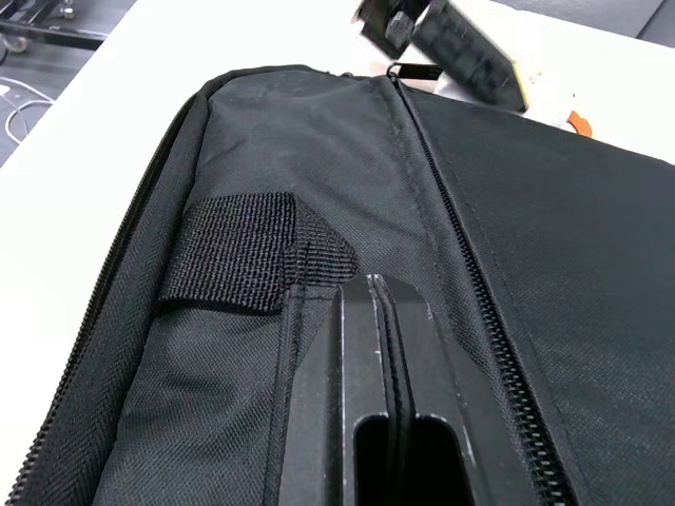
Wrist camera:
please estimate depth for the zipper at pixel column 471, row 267 In this image, the depth of the zipper at pixel column 471, row 267 is roughly 4.5 inches.
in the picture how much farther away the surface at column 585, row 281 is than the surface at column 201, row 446 How much farther the surface at column 585, row 281 is than the surface at column 201, row 446 from the camera: 1.6 inches.
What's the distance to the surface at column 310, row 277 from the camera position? Along the camera's viewing axis, the surface at column 310, row 277 is 4.5 inches out.
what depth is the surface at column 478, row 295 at The estimated depth of the surface at column 478, row 295 from the camera is 4.3 inches.
